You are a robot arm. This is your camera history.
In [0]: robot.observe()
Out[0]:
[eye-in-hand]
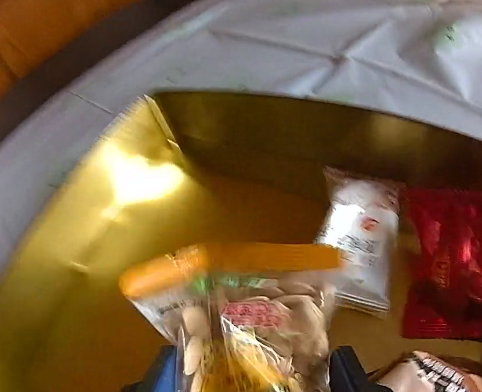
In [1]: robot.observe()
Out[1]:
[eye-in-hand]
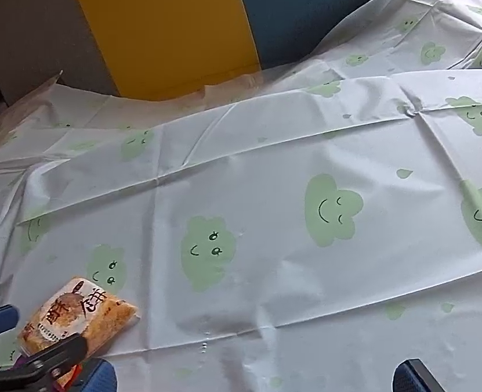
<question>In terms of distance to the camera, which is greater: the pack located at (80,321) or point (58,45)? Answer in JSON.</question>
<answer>{"estimate": "point (58,45)"}</answer>
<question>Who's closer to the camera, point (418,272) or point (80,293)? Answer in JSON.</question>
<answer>{"estimate": "point (418,272)"}</answer>
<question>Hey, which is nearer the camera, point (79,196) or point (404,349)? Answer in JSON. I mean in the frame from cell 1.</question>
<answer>{"estimate": "point (404,349)"}</answer>
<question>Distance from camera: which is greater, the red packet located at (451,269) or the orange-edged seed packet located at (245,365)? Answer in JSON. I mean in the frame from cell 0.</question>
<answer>{"estimate": "red packet"}</answer>
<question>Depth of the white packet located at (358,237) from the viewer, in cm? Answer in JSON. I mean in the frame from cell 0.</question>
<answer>{"estimate_cm": 17.7}</answer>
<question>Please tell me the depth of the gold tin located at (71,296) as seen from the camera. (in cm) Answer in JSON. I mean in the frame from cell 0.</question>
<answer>{"estimate_cm": 22.2}</answer>
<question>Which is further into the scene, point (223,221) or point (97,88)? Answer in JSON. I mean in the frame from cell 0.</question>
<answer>{"estimate": "point (97,88)"}</answer>
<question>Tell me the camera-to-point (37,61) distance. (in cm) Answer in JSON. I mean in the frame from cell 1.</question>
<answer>{"estimate_cm": 83.4}</answer>
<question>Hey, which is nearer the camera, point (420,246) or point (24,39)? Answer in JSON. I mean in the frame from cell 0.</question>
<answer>{"estimate": "point (420,246)"}</answer>
